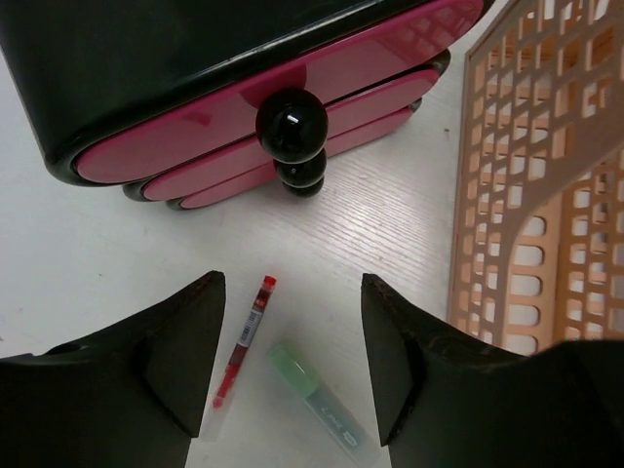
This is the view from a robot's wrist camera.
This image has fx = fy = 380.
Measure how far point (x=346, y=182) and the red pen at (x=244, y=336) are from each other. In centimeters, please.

14.8 cm

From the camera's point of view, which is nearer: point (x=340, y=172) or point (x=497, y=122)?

point (x=497, y=122)

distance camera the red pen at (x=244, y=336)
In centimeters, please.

30.3 cm

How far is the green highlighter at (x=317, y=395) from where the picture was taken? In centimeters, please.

29.3 cm

